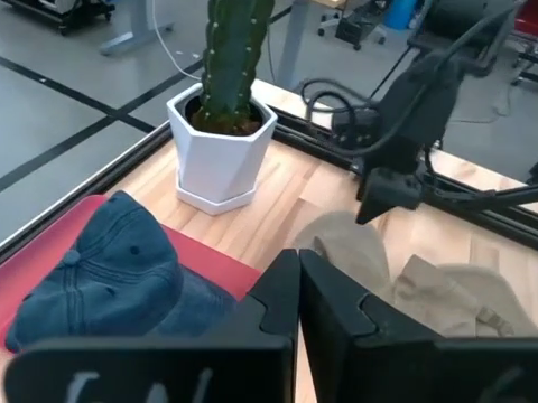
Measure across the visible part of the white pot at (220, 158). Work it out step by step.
Real span ≈ 12.0 cm
Edges: (175, 140), (260, 164)
Span in the image = √((260 - 175)² + (164 - 140)²) = 88 px
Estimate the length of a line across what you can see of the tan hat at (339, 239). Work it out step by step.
Real span ≈ 12.6 cm
Edges: (311, 223), (387, 267)
Span in the image = √((387 - 311)² + (267 - 223)²) = 88 px
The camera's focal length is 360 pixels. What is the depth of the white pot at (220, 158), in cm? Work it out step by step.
Depth = focal length · real span / span in the image = 360 · 12.0 / 88 = 49.1 cm
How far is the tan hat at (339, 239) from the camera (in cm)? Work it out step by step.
Depth = focal length · real span / span in the image = 360 · 12.6 / 88 = 51.5 cm
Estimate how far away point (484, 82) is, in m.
3.29
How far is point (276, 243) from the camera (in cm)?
52.2
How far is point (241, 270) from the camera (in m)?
0.41
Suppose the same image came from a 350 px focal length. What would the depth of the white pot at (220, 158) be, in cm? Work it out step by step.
Depth = focal length · real span / span in the image = 350 · 12.0 / 88 = 47.7 cm
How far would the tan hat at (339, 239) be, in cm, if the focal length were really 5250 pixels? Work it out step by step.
Depth = focal length · real span / span in the image = 5250 · 12.6 / 88 = 751.7 cm
